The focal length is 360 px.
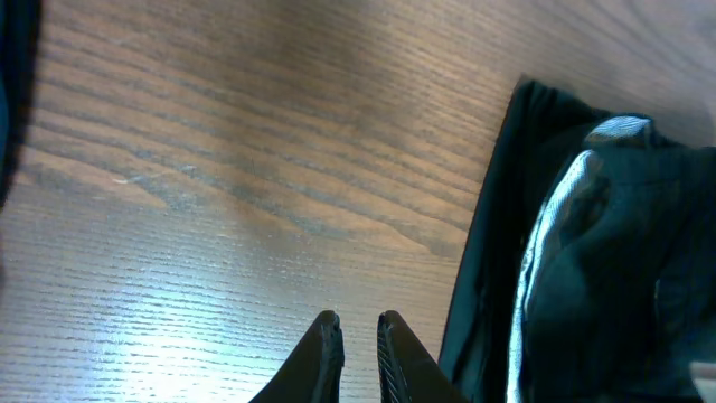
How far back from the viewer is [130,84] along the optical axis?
188 millimetres

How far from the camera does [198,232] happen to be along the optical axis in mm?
200

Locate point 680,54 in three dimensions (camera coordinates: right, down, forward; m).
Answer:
(0.286, -0.133, 0.323)

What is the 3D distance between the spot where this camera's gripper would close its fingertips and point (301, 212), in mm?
130

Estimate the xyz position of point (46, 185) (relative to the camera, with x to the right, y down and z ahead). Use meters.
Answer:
(-0.156, -0.008, 0.177)

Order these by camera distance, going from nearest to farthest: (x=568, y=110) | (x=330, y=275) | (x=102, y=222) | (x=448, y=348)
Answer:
(x=102, y=222)
(x=330, y=275)
(x=448, y=348)
(x=568, y=110)

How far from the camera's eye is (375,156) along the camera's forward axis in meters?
0.232

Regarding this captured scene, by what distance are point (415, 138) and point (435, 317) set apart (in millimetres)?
122

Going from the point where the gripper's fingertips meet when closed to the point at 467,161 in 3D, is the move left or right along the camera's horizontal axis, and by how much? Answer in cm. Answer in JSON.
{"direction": "right", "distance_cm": 7.4}

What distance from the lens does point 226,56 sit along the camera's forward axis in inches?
7.98

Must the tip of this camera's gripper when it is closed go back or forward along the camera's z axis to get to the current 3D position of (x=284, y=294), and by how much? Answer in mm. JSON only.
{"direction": "forward", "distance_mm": 120}

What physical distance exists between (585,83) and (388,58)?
0.170 metres

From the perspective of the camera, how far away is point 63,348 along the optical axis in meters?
0.181

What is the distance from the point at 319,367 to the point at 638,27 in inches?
15.14

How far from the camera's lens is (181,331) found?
19.8cm

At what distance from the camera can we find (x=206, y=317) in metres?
0.202

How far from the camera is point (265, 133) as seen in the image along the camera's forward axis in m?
0.210

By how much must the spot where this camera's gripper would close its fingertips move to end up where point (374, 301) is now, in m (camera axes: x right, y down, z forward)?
(0.009, 0.030, 0.138)

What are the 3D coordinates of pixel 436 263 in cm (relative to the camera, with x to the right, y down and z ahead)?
(5.1, 4.2, 24.7)

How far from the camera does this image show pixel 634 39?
0.304 meters

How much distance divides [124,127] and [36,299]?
0.312ft

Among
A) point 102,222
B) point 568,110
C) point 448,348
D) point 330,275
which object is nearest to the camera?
point 102,222

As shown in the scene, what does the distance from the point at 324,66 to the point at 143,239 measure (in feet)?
0.463

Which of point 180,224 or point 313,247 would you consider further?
point 313,247

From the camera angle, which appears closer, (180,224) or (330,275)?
(180,224)

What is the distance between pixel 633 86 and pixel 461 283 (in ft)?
0.752

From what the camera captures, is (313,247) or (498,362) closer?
(313,247)
